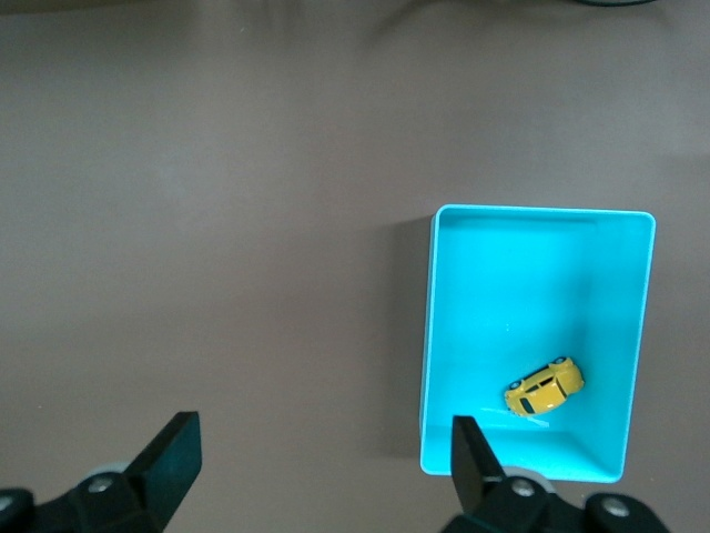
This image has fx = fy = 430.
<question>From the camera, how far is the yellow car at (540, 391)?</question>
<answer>Around 22.0 in</answer>
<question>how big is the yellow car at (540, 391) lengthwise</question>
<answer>Around 4.1 in</answer>
